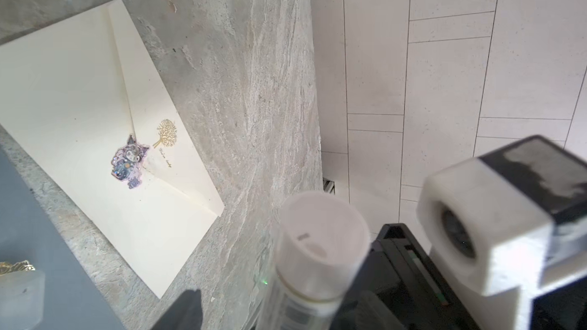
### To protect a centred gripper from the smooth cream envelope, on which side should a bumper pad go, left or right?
left

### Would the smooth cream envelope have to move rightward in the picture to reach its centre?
yes

